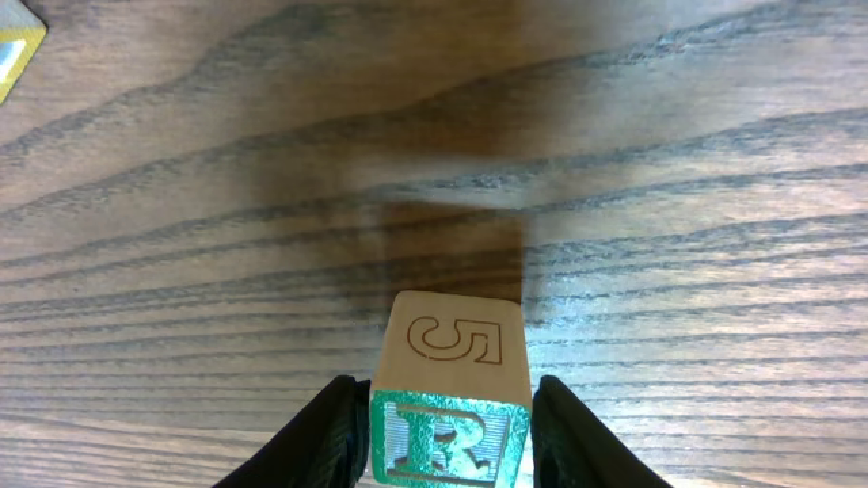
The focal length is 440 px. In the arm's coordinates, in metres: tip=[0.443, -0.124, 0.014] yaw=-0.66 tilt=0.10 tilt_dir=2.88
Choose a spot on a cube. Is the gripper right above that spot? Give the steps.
Cube: at (450, 388)
Going straight down, the gripper lands at: (431, 401)
Error right in the picture ≈ 0.004 m
Error up in the picture ≈ 0.012 m
Picture right, in the arm's axes = (cos(yaw), sin(yaw)) = (cos(-0.66), sin(-0.66)) = (0.790, -0.613)
Picture up, in the arm's axes = (-sin(yaw), cos(yaw)) = (0.613, 0.790)
Move = error right · picture right + error up · picture up = 0.004 · (0.790, -0.613) + 0.012 · (0.613, 0.790) = (0.011, 0.007) m
Target = tip + move = (0.443, -0.124) + (0.011, 0.007) = (0.454, -0.117) m
Distance to move = √(0.011² + 0.007²) = 0.013 m
Lined up (within 0.02 m)? 0.013 < 0.02, so yes
